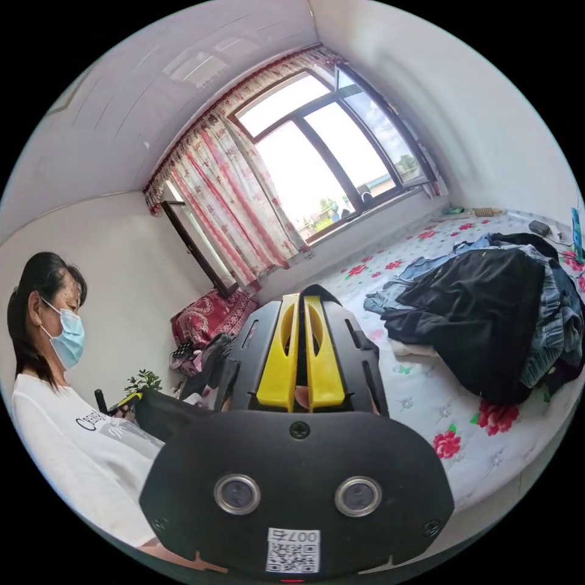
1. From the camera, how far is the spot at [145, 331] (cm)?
The spot at [145, 331] has a depth from the camera of 148.7 cm.
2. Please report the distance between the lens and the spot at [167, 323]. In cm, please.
From the lens, the spot at [167, 323] is about 179.2 cm away.
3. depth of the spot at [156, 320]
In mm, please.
Measured from the camera, the spot at [156, 320] is 1661 mm away.
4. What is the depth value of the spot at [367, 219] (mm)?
The spot at [367, 219] is at a depth of 1715 mm.
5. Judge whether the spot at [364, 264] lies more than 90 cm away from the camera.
Yes
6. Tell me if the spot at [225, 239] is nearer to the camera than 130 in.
Yes
